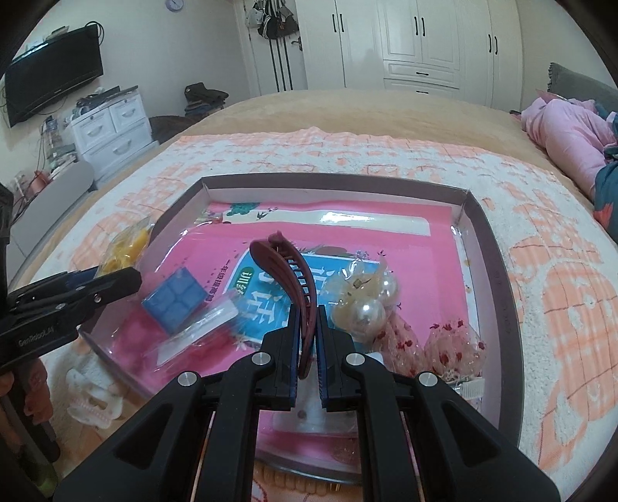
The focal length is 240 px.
Give me the depth of the surface at column 291, row 281.
1. 9.0 in 2. 5.4 in

2

From where this photo was taken, how far away is the surface at column 160, row 91?
1. 12.6 in 2. 56.3 in 3. 20.8 in 4. 34.2 in

2

Work out how far the surface at column 440, row 146 is from the camera's viewpoint.
1. 14.5 in 2. 21.5 in 3. 9.8 in 4. 6.6 in

1

What is the direct line distance between the surface at column 160, row 91 and the surface at column 462, row 379?
1. 67.9 in 2. 136.3 in 3. 96.2 in 4. 193.1 in

3

I'd like the distance from the camera to the surface at column 200, row 366.
1. 2.5 in 2. 5.5 in 3. 11.9 in

2

